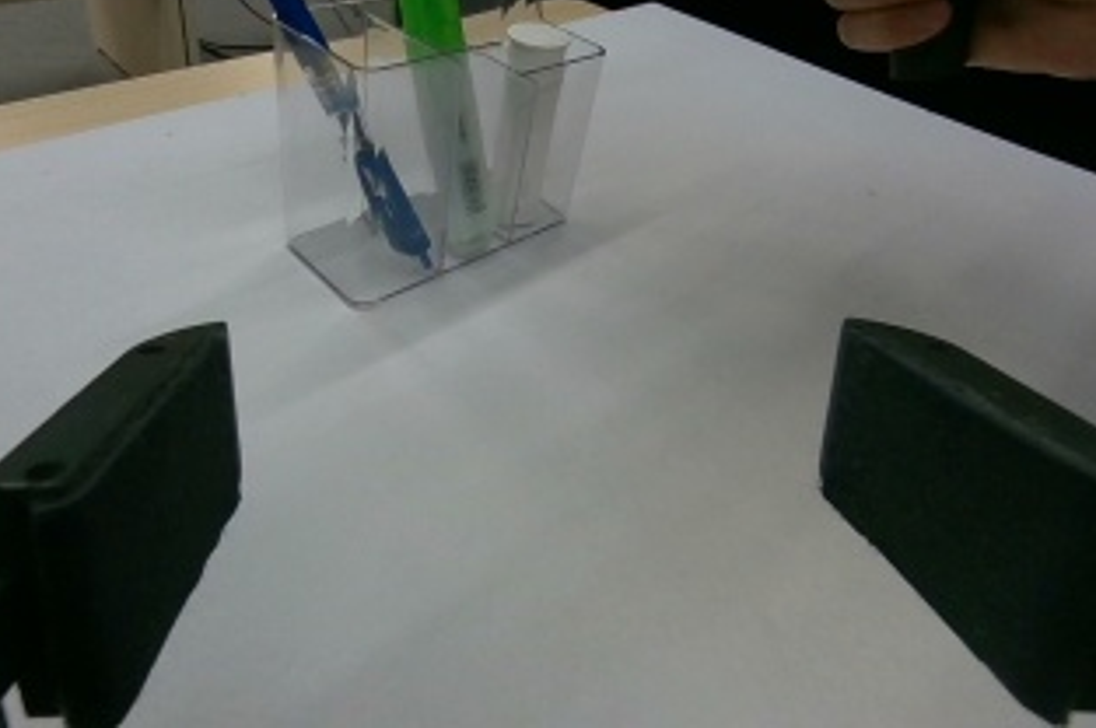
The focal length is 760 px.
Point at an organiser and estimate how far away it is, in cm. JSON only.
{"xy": [432, 138], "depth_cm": 28.0}
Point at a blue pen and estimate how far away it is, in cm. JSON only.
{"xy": [393, 211], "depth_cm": 28.9}
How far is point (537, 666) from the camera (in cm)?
20.3
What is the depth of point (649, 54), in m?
0.573
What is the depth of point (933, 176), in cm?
45.9
